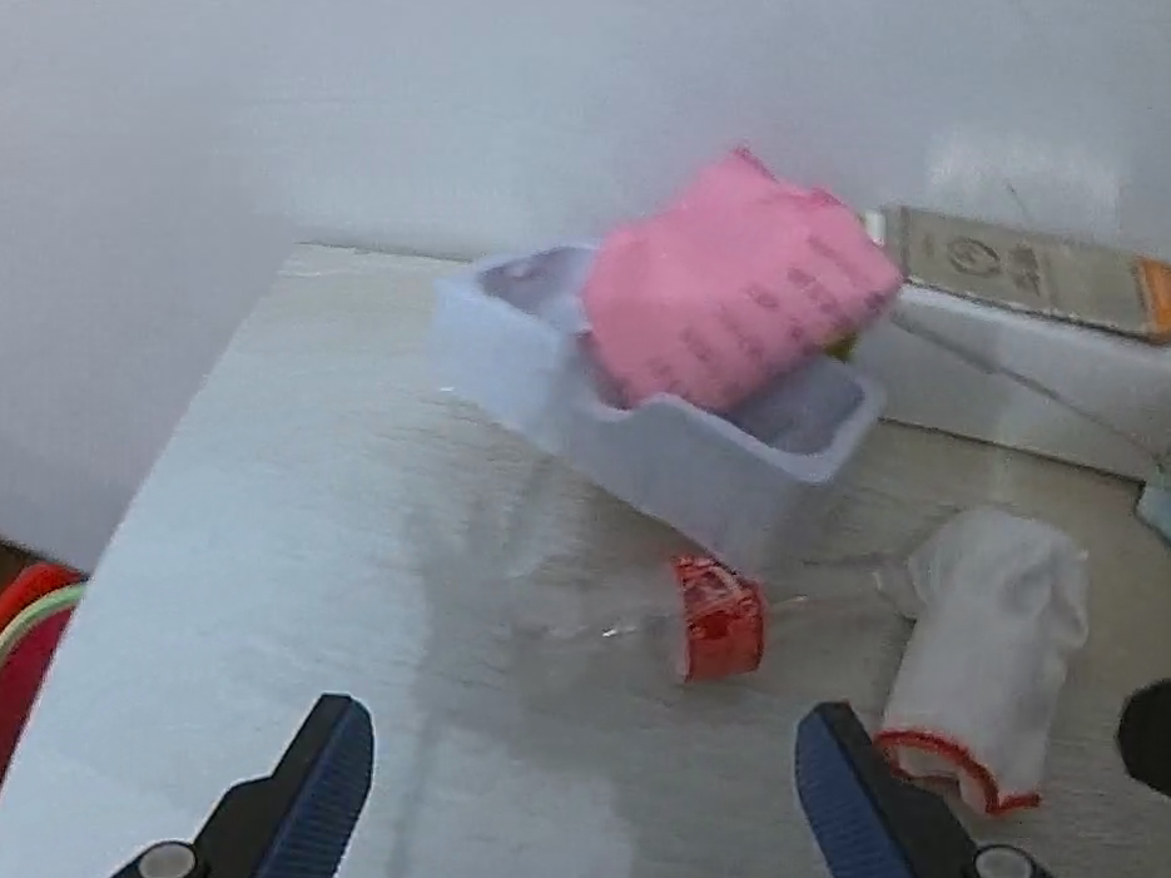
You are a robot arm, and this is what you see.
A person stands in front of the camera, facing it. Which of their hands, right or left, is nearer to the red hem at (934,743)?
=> Left.
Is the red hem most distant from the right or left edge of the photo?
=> Left.
